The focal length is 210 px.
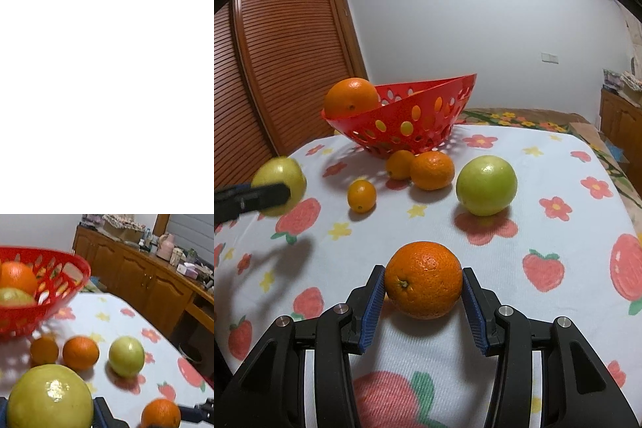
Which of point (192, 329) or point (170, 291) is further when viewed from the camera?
point (192, 329)

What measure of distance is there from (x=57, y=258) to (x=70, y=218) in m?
2.113

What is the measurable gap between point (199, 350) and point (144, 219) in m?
1.401

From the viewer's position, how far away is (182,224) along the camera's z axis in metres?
1.798

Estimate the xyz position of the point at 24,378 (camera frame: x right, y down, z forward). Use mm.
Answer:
(-42, 30, 98)

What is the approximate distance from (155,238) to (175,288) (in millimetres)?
717

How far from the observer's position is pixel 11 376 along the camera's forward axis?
0.683 ft

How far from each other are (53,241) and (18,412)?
7.793ft

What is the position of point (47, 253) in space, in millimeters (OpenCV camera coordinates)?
(-99, -123, 347)

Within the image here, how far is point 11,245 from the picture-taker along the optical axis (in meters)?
1.916

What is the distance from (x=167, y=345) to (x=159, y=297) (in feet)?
3.897

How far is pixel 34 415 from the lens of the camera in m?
0.081

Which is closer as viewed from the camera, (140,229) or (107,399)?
(107,399)

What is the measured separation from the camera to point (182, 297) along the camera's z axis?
54.82 inches

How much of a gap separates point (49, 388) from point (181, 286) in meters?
1.440

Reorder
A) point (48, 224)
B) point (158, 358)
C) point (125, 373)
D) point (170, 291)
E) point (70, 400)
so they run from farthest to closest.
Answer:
point (48, 224) → point (170, 291) → point (158, 358) → point (125, 373) → point (70, 400)

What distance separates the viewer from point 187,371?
1.171 ft

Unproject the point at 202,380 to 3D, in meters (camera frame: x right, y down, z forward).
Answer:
(0.187, 0.101, 0.352)

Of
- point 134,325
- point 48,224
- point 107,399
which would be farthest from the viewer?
point 48,224

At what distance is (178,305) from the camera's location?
1424 mm

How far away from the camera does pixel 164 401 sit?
0.203m

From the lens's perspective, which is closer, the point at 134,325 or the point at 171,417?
the point at 171,417

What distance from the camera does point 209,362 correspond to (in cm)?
161.6
